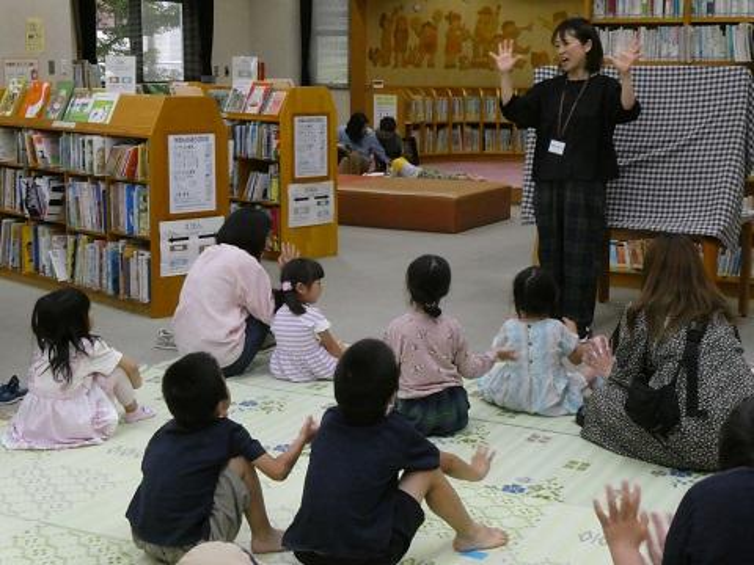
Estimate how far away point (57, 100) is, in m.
7.113
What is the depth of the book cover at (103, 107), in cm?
669.9
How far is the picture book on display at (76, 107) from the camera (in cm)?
691.8
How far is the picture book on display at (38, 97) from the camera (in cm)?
734.0
